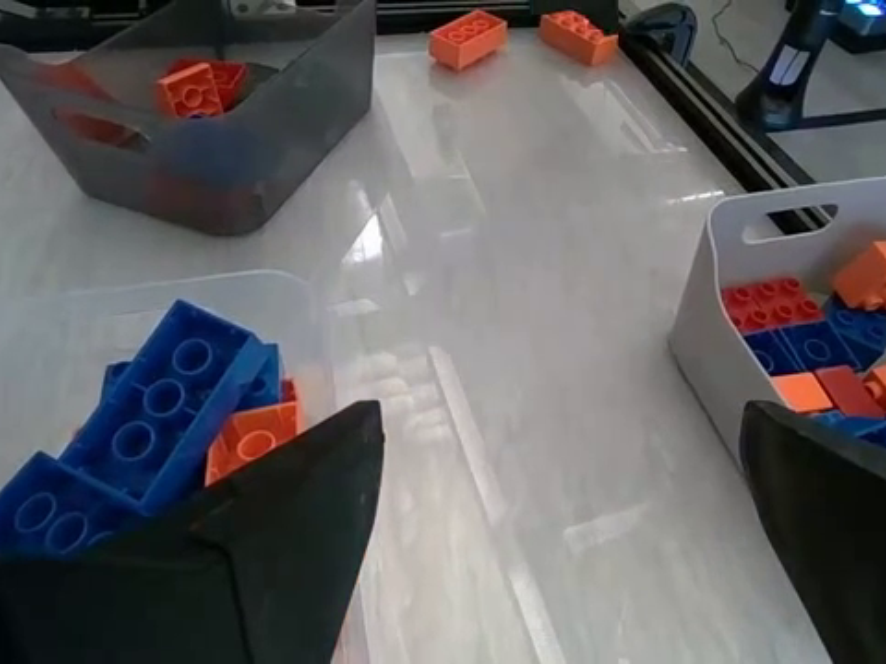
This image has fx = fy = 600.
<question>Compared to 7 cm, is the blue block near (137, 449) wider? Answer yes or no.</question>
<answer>no</answer>
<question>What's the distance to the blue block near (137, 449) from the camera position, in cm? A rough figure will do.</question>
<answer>19 cm</answer>
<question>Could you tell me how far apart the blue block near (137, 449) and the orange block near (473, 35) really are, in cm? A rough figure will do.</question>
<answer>42 cm</answer>
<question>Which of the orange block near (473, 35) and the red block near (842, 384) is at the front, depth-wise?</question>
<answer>the red block</answer>
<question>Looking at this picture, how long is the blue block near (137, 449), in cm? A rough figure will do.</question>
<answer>6 cm</answer>
